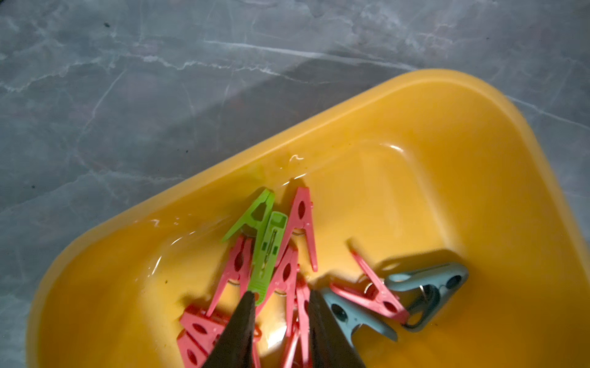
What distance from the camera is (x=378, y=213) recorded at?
0.16 meters

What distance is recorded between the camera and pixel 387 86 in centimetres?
9.3

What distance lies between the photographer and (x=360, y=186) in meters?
0.16

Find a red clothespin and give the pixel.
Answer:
(303, 313)

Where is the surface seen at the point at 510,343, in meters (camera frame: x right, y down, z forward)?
(0.120, 0.079, 0.109)

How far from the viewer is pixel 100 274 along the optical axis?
11.2cm

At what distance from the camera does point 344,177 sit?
0.514ft

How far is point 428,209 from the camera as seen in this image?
0.512 ft

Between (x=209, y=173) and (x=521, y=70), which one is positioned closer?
(x=209, y=173)

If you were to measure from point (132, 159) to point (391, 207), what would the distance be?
0.20 meters

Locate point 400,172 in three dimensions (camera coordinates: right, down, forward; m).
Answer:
(0.088, -0.009, 0.157)

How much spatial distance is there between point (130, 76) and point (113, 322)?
163 millimetres

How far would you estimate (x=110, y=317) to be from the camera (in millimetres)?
125

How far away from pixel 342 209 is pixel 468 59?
15.8 cm

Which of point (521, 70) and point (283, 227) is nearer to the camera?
point (283, 227)

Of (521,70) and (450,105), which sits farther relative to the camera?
(521,70)

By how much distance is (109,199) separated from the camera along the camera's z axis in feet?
0.51
